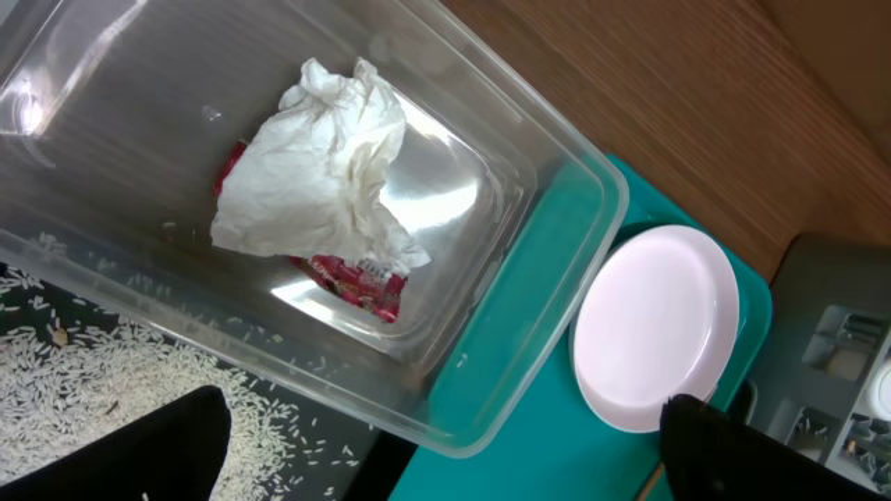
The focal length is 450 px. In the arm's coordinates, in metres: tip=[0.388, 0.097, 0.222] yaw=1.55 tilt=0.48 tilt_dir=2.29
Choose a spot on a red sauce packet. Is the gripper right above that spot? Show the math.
Red sauce packet: pixel (364, 284)
Spot straight below the gripper: (335, 268)
Gap right in the image ≈ 0.017 m
Gap up in the image ≈ -0.012 m
Image right, in the arm's axes = (cos(yaw), sin(yaw)) = (cos(1.55), sin(1.55)) = (0.021, 1.000)
Image up, in the arm's axes = (-sin(yaw), cos(yaw)) = (-1.000, 0.021)
Move = gap right × image right + gap up × image up = 0.017 × (0.021, 1.000) + (-0.012) × (-1.000, 0.021) = (0.012, 0.017) m
Goal = tip + move = (0.388, 0.097) + (0.012, 0.017) = (0.400, 0.114) m
Length of the move = √(0.012² + 0.017²) = 0.021 m
Lined up (within 0.02 m)? 0.021 ≥ 0.02, so no
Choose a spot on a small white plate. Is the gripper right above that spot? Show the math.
Small white plate: pixel (655, 329)
Spot straight below the gripper: (335, 268)
Gap right in the image ≈ 0.292 m
Gap up in the image ≈ -0.080 m
Image right, in the arm's axes = (cos(yaw), sin(yaw)) = (cos(1.55), sin(1.55)) = (0.021, 1.000)
Image up, in the arm's axes = (-sin(yaw), cos(yaw)) = (-1.000, 0.021)
Move = gap right × image right + gap up × image up = 0.292 × (0.021, 1.000) + (-0.080) × (-1.000, 0.021) = (0.086, 0.290) m
Goal = tip + move = (0.388, 0.097) + (0.086, 0.290) = (0.474, 0.387) m
Length of the move = √(0.086² + 0.290²) = 0.302 m
Lined up (within 0.02 m)? 0.302 ≥ 0.02, so no
